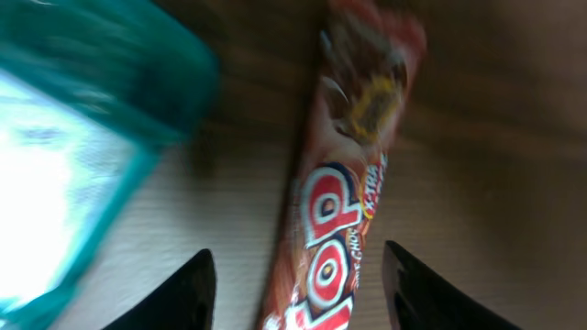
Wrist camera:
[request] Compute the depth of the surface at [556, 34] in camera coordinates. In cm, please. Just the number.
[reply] 17.0
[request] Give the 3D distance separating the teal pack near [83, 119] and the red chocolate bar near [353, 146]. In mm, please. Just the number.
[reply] 108
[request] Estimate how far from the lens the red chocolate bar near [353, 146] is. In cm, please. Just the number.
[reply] 12.5
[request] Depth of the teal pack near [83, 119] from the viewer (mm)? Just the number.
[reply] 114
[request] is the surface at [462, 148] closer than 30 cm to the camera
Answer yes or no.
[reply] yes
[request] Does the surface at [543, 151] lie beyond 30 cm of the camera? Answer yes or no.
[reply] no
